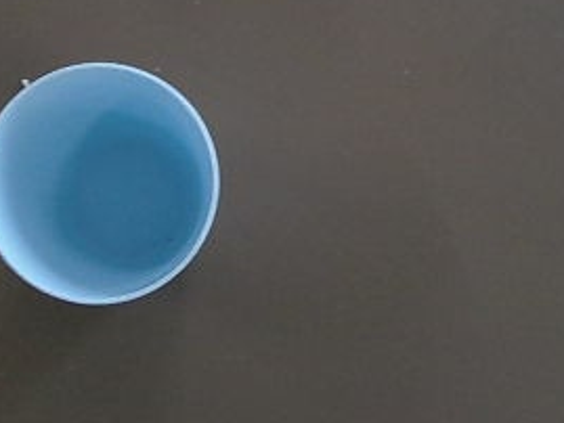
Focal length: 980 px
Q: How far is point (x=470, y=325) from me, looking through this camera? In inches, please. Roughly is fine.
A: The depth is 15 in.
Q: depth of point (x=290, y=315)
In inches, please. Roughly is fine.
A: Looks like 15 in.
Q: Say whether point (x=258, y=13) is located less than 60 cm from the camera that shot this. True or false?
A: True
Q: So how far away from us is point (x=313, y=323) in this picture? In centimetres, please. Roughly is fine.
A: Maybe 39 cm.
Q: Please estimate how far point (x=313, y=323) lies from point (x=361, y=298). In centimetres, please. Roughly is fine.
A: Looks like 2 cm.
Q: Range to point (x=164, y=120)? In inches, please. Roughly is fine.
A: The depth is 14 in.
